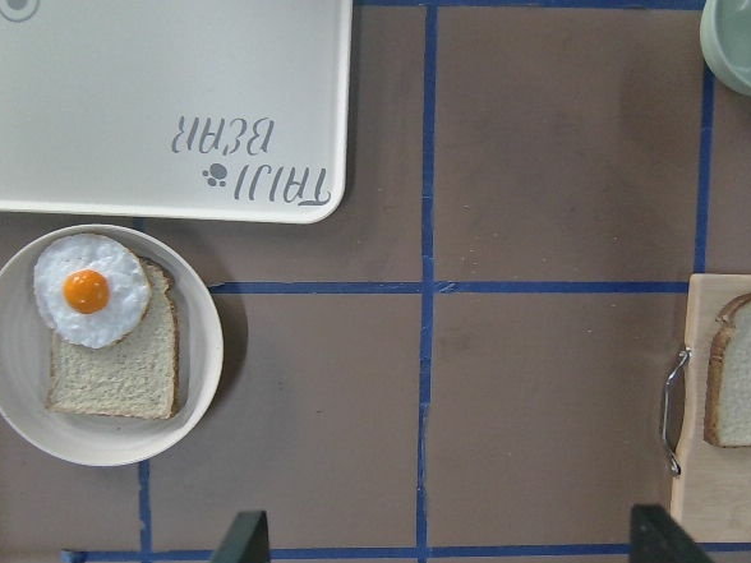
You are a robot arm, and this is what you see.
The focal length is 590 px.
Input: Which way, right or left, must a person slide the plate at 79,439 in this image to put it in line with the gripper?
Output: right
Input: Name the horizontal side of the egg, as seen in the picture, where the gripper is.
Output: right
